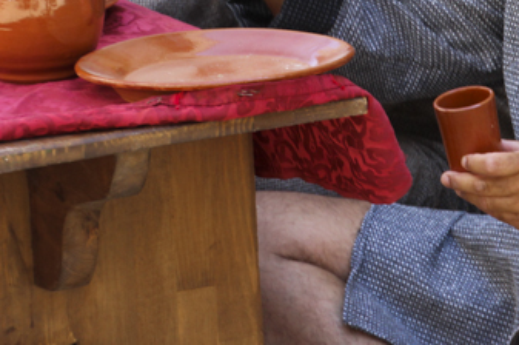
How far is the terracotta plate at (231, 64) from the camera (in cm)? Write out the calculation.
Edges: (80, 76), (340, 40)
Actual size ≈ 27.7 cm
Apparent size = √((340 - 80)² + (76 - 40)²) = 262 px
Focal length ≈ 5030 px
Depth = focal length × actual size / apparent size = 5030 × 27.7 / 262 = 531.8 cm
